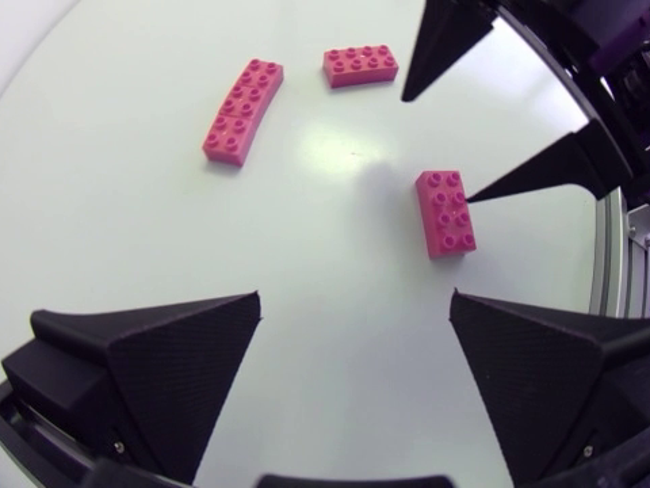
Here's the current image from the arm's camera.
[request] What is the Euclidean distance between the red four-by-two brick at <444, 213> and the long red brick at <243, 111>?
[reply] About 16.8 cm, straight-line.
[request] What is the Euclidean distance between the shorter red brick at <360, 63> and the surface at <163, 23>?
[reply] About 26.1 cm, straight-line.
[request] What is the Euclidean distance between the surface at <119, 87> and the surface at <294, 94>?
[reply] About 19.8 cm, straight-line.
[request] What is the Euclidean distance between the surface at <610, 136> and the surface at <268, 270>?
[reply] About 21.3 cm, straight-line.
